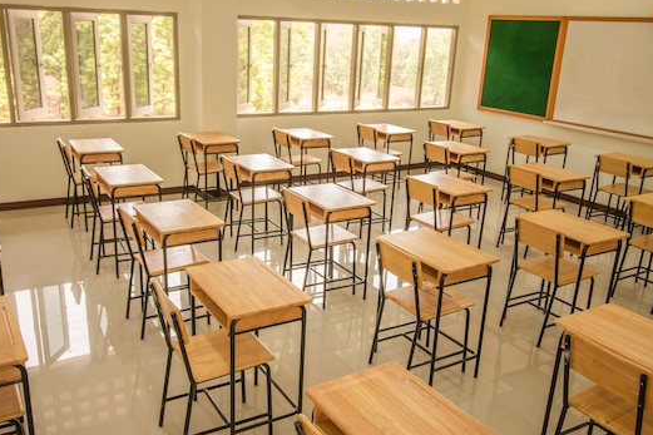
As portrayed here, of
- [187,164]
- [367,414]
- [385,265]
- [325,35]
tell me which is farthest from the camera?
[325,35]

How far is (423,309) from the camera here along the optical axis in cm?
374

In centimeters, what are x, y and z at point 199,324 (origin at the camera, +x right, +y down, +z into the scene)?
(-94, 79, 439)

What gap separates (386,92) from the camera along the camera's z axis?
9208 millimetres

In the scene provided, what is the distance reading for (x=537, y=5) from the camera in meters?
8.52

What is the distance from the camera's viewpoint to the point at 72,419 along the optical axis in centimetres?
328

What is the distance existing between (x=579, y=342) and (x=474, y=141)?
7.36m

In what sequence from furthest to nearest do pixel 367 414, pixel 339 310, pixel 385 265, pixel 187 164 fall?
pixel 187 164 > pixel 339 310 > pixel 385 265 > pixel 367 414

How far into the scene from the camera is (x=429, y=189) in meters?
5.35

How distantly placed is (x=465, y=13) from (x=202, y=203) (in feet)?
17.4

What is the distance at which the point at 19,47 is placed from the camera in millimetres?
6485

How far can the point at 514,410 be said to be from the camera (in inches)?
142

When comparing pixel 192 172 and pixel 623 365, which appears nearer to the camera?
pixel 623 365

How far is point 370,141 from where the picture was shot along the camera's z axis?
8992 millimetres

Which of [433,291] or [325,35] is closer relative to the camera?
[433,291]

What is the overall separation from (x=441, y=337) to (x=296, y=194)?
1.59 m

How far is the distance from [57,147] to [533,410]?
5.79 metres

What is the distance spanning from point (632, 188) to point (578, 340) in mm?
4807

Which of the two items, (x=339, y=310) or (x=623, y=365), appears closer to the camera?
(x=623, y=365)

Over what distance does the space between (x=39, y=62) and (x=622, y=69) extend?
689cm

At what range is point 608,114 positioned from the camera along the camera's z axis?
25.3ft

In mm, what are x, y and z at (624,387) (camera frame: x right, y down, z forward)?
(1269, 726, 2551)

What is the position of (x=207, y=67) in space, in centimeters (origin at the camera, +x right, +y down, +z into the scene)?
(-144, -181, 723)
